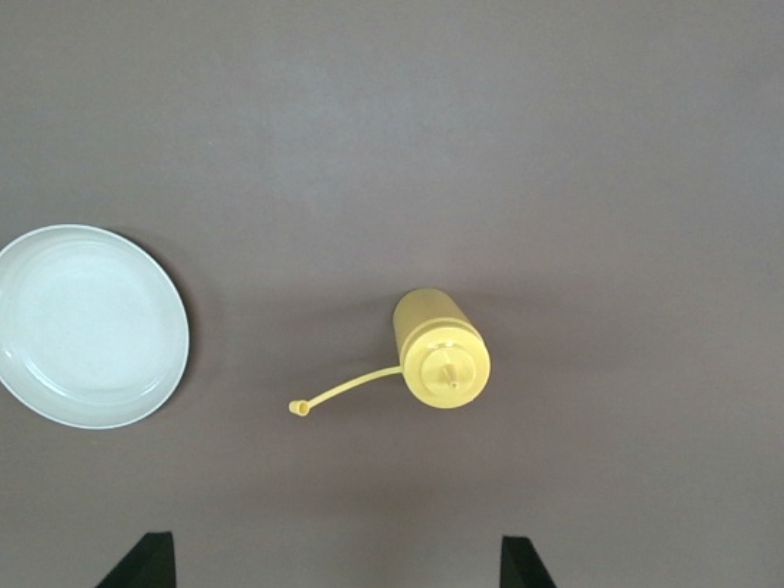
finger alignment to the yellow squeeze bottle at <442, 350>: 5.6 cm right / 3.2 cm up
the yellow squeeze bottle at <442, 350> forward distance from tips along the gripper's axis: 22.3 cm
